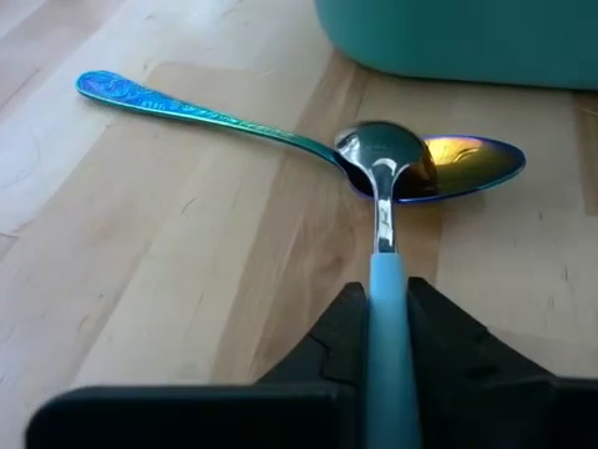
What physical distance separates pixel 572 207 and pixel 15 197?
153 millimetres

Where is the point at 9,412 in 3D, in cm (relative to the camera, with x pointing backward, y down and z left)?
(-9.1, 4.0, 6.1)

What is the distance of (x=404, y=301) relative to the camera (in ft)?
0.29

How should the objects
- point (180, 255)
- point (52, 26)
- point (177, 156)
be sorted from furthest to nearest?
point (52, 26)
point (177, 156)
point (180, 255)

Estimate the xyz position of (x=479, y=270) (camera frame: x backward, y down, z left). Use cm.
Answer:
(-8.9, 1.1, -4.2)

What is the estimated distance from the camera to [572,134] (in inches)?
4.23

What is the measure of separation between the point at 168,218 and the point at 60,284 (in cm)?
3.0

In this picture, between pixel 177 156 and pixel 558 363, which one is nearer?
pixel 558 363

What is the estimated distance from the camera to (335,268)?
9.4 centimetres

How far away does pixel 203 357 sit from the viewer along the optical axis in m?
0.09

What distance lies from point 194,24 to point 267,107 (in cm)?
6.1

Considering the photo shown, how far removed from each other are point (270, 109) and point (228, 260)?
0.06 m

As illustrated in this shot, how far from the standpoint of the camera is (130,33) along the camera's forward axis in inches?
6.55

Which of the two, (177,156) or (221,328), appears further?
(177,156)

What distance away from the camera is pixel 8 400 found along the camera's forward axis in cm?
9.3

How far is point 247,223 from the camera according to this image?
104 millimetres

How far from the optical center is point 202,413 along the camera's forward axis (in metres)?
0.04

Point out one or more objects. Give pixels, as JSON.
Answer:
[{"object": "blue-handled spoon", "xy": [384, 225]}, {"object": "green tray", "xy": [526, 45]}, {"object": "iridescent spoon", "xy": [302, 141]}]
